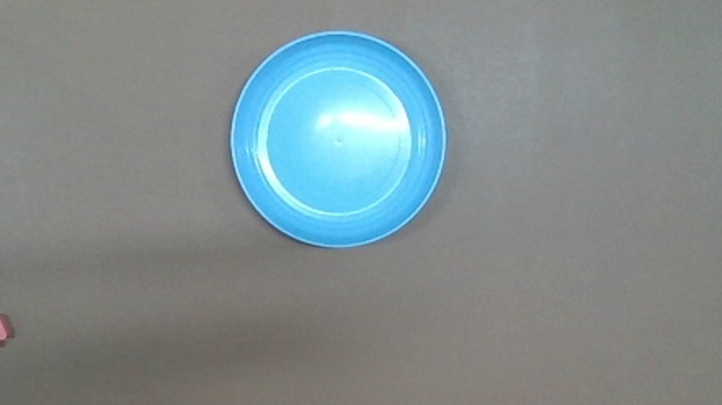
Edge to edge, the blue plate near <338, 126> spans 20 cm.
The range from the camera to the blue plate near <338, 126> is 60 cm.
